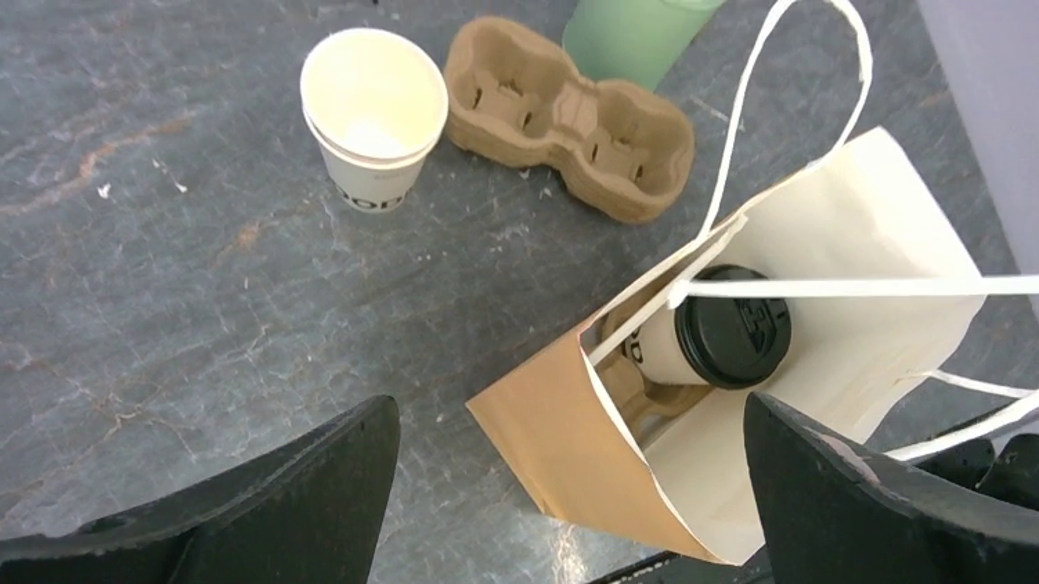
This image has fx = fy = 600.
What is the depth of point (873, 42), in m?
0.734
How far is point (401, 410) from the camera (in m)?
0.463
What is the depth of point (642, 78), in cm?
55.5
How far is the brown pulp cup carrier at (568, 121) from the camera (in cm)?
47.8
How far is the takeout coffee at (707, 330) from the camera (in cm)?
40.9
